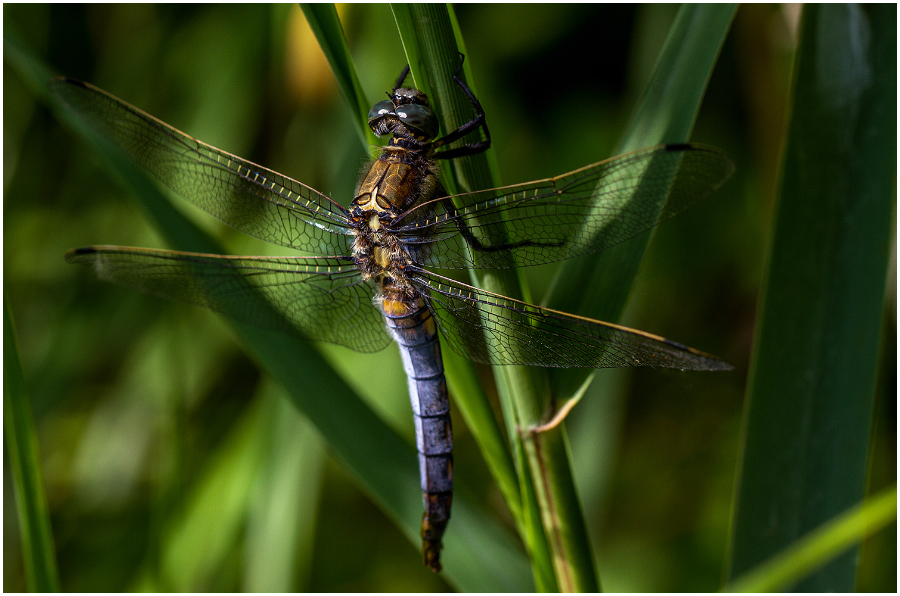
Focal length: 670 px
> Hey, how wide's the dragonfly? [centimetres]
~7.3 centimeters
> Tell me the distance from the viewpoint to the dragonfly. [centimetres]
~7.5 centimeters
